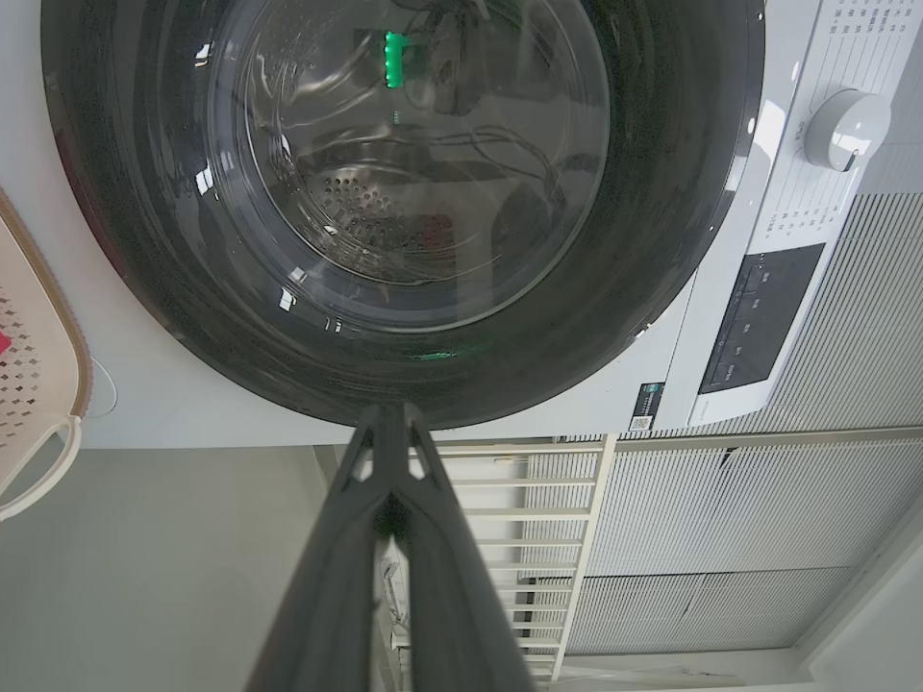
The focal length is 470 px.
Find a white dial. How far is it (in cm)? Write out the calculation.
Location: (847, 131)
Edges: (835, 170), (859, 91)
Span in the image = sqrt((859 - 835)^2 + (170 - 91)^2) = 83 px
Actual span: about 5.5 cm
Depth = focal length * actual span / span in the image = 470 * 5.5 / 83 = 31.1 cm
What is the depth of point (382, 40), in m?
0.33
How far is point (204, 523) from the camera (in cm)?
91.3
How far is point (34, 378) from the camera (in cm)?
42.2
